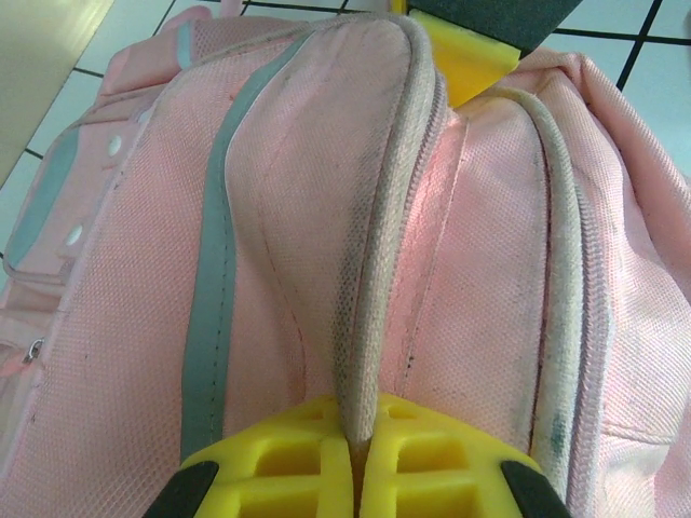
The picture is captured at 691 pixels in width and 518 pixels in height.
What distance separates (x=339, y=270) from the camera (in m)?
0.084

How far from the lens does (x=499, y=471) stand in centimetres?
6.2

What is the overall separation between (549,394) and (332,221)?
5.5cm

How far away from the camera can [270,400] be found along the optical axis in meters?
0.106

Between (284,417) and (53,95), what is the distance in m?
0.511

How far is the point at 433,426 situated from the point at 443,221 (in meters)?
0.050

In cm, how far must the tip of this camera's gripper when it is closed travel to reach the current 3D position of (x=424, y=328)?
2.5

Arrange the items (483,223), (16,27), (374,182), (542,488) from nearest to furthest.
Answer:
(542,488), (374,182), (483,223), (16,27)

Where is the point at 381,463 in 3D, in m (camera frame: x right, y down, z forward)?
(0.006, 0.030, 0.064)

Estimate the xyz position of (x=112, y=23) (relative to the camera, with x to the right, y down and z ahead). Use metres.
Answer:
(-0.244, -0.252, 0.447)

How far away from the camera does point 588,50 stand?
23.5 centimetres

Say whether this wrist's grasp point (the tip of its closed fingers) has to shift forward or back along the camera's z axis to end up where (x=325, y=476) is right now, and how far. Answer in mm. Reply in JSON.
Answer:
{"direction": "back", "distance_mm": 33}

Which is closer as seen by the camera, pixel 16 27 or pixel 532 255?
pixel 532 255

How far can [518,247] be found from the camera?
9.7cm

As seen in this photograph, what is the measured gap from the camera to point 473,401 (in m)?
0.086

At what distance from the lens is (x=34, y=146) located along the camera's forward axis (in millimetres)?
434

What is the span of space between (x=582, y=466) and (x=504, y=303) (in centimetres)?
3.4

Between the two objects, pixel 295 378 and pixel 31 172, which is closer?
pixel 295 378

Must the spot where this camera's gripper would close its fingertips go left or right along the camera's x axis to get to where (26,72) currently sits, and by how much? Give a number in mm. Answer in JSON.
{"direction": "left", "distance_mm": 316}

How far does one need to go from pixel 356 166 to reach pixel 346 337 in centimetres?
3.5

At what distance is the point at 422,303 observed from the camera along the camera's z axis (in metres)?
0.097

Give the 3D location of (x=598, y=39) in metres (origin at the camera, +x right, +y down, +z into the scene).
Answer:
(0.142, -0.124, 0.236)

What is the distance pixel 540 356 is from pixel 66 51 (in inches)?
21.22

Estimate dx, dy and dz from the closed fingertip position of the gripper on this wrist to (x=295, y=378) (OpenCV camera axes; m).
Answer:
(-0.013, -0.006, 0.010)

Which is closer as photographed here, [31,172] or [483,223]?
[483,223]

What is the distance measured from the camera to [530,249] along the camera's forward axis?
0.316 feet

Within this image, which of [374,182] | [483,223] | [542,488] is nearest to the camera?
[542,488]
